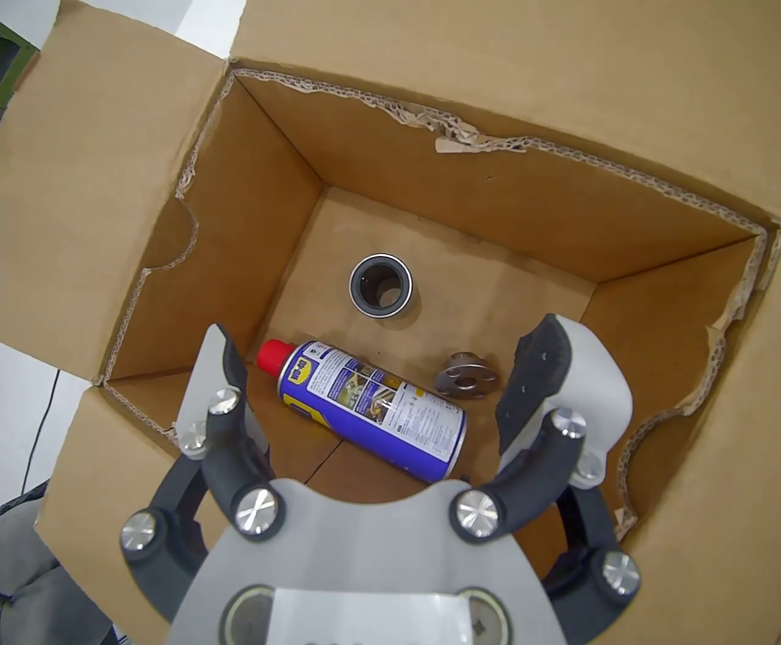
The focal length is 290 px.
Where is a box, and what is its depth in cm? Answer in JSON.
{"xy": [562, 157], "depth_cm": 12.5}
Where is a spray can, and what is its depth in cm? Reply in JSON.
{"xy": [399, 422], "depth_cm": 22.6}
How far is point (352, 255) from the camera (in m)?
0.308
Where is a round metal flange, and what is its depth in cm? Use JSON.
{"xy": [465, 377], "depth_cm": 24.9}
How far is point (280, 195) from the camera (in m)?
0.266
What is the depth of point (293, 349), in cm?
28.0
